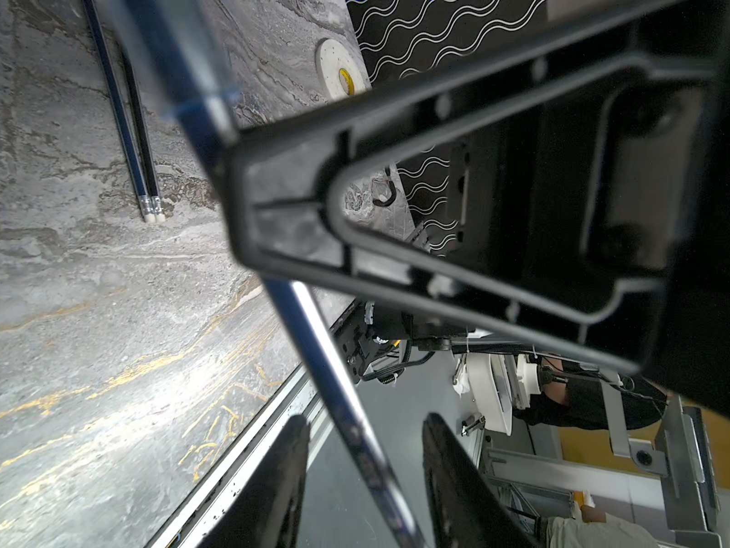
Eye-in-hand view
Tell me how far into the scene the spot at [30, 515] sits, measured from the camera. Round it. Maybe 18 centimetres.
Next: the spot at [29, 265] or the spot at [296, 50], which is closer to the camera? Should be the spot at [29, 265].
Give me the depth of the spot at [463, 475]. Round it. It's about 7 centimetres away.
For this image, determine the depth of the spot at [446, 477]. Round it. About 7 centimetres.
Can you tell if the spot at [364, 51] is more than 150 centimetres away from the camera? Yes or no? no
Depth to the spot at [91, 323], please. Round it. About 20 centimetres from the camera.
